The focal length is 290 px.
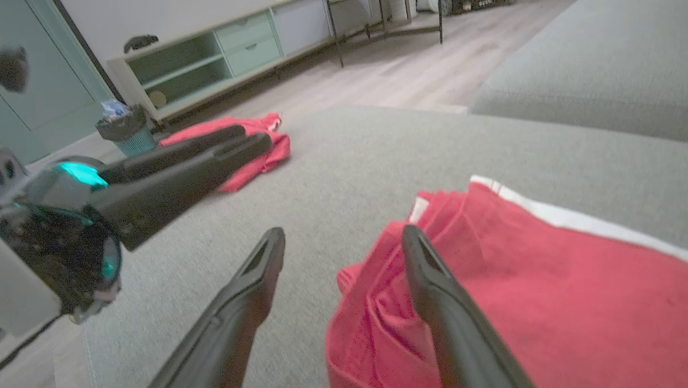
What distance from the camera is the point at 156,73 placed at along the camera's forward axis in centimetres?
183.6

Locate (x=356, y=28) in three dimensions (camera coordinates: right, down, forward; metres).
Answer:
(0.110, -1.417, 2.570)

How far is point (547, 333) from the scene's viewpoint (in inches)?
4.03

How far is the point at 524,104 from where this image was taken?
1.544ft

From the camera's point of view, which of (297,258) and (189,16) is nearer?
(297,258)

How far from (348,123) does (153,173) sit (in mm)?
307

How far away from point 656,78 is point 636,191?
0.318 meters

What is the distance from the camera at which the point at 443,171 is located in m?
0.270

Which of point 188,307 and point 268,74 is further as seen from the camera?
point 268,74

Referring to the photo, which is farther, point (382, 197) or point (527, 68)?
point (527, 68)

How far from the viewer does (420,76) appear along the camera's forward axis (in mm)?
1662

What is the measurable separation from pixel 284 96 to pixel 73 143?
5.158 feet

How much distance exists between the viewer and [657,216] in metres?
0.177

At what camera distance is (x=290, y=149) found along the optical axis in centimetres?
39.9

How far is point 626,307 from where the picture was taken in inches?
4.22

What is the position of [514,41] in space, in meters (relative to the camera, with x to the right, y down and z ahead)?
(1.026, -0.919, 1.794)

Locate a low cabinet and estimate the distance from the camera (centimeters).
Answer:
(214, 59), 191.2 centimeters

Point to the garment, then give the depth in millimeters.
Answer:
[551,284], 122 millimeters

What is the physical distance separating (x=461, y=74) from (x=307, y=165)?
146.1 centimetres
